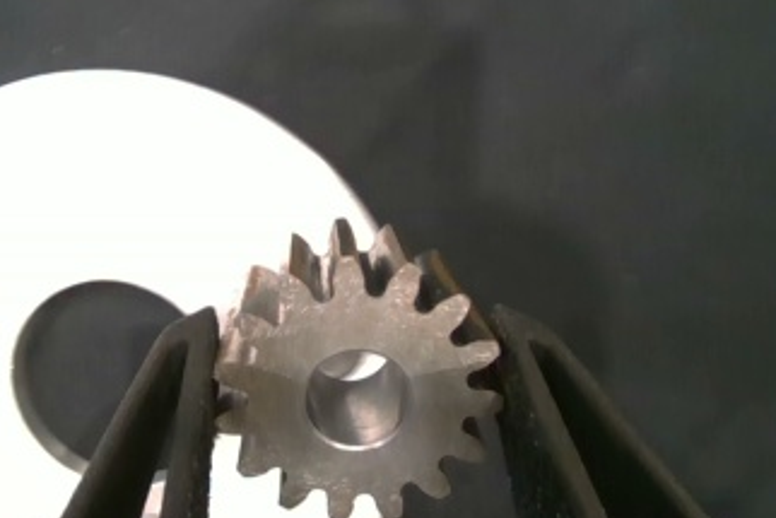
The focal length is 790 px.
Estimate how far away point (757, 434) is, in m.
0.174
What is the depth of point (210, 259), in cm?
16.4
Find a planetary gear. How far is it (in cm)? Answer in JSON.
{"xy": [357, 398], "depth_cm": 11.6}
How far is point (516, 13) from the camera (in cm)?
15.3
